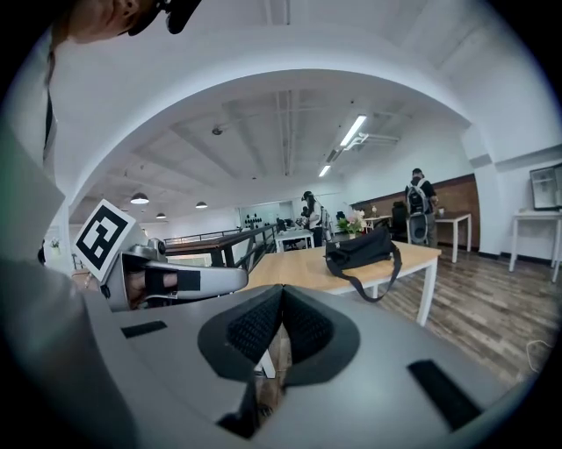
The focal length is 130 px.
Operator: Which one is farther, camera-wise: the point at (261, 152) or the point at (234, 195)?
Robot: the point at (234, 195)
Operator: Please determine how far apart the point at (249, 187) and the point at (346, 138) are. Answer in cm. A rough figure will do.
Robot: 441 cm
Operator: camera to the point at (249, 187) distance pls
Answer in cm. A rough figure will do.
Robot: 590 cm
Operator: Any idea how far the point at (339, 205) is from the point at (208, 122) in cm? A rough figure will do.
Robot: 576 cm
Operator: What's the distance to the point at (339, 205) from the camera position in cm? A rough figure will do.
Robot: 582 cm
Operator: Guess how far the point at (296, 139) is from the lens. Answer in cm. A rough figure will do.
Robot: 375 cm
